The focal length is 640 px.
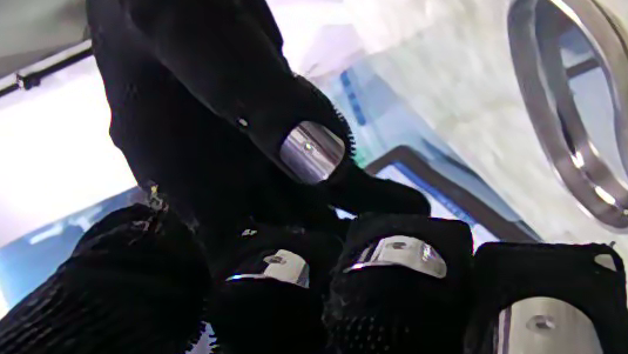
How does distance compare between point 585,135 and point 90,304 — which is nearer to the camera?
point 90,304

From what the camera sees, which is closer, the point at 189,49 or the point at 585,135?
the point at 189,49

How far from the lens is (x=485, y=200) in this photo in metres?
0.853

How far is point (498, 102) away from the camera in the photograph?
23.20 inches

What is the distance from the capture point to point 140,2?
8.12 inches

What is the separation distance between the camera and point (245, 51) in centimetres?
18.8

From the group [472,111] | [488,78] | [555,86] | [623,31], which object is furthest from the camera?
[472,111]

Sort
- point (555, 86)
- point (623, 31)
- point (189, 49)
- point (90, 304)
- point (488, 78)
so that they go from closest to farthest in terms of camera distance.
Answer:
point (90, 304) < point (189, 49) < point (623, 31) < point (555, 86) < point (488, 78)

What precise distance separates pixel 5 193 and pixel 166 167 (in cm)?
256.0

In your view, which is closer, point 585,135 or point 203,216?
point 203,216

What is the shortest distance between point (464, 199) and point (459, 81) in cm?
24.7

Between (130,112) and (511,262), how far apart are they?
158mm

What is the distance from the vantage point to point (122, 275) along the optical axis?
9.0 centimetres

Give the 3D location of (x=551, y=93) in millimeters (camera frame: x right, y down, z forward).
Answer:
(174, -60, 463)

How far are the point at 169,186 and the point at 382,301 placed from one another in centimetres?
13.6

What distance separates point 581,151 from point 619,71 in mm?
112

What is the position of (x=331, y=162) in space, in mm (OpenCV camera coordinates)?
(5, -3, 166)

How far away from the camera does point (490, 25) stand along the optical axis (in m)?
0.529

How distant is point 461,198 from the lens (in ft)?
2.882

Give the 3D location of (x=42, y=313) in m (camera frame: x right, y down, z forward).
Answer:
(-0.033, 0.017, 0.082)

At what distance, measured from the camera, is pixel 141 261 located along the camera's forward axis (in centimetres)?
9.3

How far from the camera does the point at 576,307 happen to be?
76 mm
